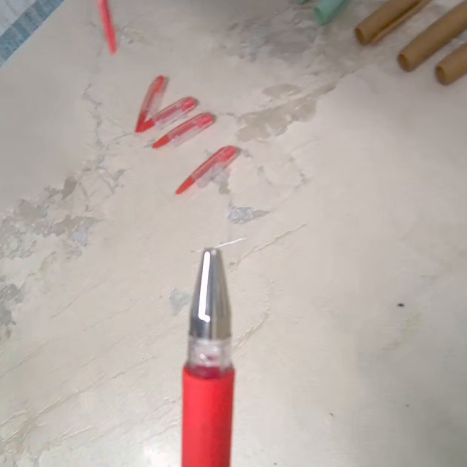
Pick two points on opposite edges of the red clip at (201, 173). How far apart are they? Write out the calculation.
Real size ≈ 5.4 cm
Edges: (176, 194), (236, 147)
Size in pixels = √((236 - 176)² + (194 - 147)²) = 76 px
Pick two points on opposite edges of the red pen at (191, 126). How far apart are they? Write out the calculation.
Real size ≈ 5.1 cm
Edges: (155, 148), (212, 115)
Size in pixels = √((212 - 155)² + (148 - 115)²) = 66 px
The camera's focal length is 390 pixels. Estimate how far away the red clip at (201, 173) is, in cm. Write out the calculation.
Depth = focal length × real size / size in pixels = 390 × 5.4 / 76 = 27.7 cm
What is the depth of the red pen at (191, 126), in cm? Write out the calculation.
Depth = focal length × real size / size in pixels = 390 × 5.1 / 66 = 30.1 cm
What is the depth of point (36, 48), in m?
0.43
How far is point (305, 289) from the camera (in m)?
0.24
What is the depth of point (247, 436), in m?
0.22
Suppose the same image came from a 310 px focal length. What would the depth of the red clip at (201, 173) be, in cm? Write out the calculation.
Depth = focal length × real size / size in pixels = 310 × 5.4 / 76 = 22.0 cm
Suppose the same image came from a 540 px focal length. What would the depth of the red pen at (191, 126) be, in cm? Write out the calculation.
Depth = focal length × real size / size in pixels = 540 × 5.1 / 66 = 41.7 cm
